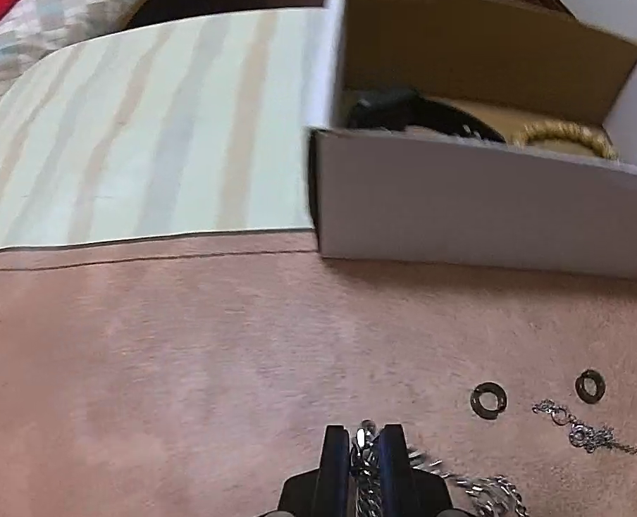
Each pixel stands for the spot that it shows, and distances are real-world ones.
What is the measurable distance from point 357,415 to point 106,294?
0.386 ft

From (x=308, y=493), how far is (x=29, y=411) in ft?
0.45

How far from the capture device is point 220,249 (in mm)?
182

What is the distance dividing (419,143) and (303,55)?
0.18 m

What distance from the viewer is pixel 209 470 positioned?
0.14 metres

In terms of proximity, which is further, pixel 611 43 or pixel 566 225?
pixel 611 43

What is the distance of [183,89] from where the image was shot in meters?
0.24

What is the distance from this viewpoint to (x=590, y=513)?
0.12m

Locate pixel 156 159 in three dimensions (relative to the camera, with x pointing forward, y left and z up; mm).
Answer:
(213, 85, 54)

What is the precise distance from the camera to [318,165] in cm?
13.0

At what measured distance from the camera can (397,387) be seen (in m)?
0.15

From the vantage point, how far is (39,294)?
6.86 inches

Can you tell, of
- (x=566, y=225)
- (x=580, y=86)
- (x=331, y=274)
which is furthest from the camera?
(x=580, y=86)

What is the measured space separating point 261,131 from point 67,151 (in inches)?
4.72

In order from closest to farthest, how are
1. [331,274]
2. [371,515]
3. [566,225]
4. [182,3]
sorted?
[371,515], [566,225], [331,274], [182,3]

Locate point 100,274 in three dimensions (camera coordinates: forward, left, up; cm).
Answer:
(17.8, 9.9, -0.4)

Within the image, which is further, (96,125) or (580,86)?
(96,125)

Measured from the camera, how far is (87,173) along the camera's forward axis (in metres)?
0.21

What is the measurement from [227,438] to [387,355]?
0.217 ft

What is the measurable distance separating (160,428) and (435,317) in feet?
0.37

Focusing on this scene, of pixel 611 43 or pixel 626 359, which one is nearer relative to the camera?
pixel 626 359

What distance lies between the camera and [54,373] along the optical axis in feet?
0.51

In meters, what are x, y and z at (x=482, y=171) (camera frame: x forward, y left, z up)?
(0.124, -0.049, 0.028)
